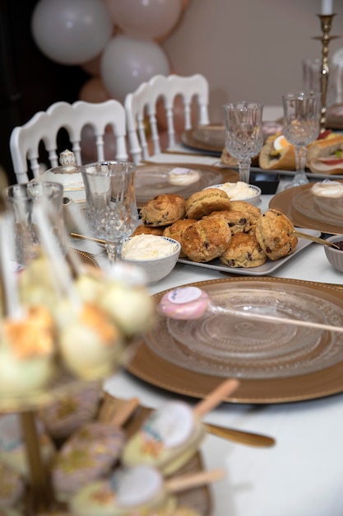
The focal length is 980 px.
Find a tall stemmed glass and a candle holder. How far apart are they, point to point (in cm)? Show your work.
Tall stemmed glass: pixel (111, 203), depth ≈ 135.3 cm
Candle holder: pixel (325, 63), depth ≈ 223.8 cm
Gap in the image plane ≈ 57.2 cm
Depth gap = 223.8 − 135.3 = 88.5 cm
Distance = √(gap in the image plane² + depth gap²) = √(57.2² + 88.5²) = 105.4 cm
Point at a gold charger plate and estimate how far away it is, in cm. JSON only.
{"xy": [161, 185], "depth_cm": 183.4}
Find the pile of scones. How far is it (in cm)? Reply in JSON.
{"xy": [220, 227], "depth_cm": 141.6}
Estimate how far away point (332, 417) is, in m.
1.107
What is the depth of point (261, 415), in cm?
111.8
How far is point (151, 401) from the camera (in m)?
1.135
